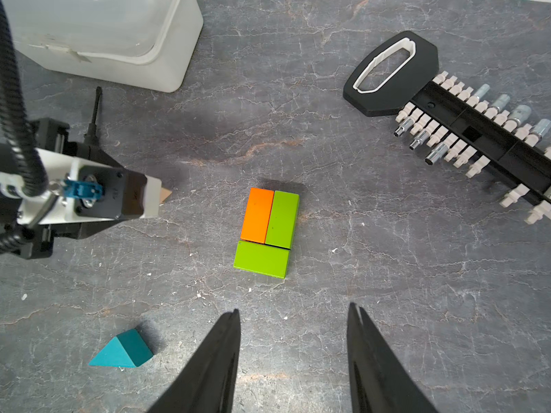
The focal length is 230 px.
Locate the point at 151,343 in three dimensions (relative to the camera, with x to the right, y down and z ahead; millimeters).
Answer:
(-150, 155, 293)

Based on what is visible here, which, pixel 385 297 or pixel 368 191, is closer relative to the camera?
pixel 385 297

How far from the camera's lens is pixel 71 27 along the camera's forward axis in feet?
0.92

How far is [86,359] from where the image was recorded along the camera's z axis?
0.30 meters

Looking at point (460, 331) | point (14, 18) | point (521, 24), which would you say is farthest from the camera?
point (521, 24)

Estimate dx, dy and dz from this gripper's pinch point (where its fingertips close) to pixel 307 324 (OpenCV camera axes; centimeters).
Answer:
(2.8, 8.1, 18.1)

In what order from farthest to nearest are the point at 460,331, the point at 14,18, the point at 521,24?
the point at 521,24 > the point at 14,18 > the point at 460,331

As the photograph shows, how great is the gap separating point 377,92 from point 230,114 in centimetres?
20.9

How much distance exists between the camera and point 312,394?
0.26 m

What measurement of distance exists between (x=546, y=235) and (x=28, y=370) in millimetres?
649

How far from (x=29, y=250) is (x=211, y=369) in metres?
0.20

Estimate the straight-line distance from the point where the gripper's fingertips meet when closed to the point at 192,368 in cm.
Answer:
4.2

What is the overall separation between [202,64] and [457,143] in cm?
37.6

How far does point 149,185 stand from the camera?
178mm

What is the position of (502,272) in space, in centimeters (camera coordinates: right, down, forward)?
(26.7, 7.2, 26.1)

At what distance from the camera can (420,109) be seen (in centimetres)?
28.7

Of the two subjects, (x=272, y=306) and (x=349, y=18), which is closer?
(x=272, y=306)

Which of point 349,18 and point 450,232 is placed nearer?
point 450,232

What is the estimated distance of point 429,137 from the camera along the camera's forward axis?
0.921 ft

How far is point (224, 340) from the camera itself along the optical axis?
84 millimetres

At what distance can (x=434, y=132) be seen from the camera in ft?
0.93

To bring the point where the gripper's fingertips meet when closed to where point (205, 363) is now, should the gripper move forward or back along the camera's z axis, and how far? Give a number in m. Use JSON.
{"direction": "back", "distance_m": 0.023}

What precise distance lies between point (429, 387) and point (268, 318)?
0.617 ft

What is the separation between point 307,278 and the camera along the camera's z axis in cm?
28.6

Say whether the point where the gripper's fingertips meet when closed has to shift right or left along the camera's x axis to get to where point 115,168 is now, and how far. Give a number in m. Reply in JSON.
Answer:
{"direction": "left", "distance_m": 0.111}

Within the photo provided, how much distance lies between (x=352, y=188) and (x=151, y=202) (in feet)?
0.76

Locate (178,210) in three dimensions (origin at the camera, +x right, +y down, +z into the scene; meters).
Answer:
(-0.131, 0.004, 0.325)
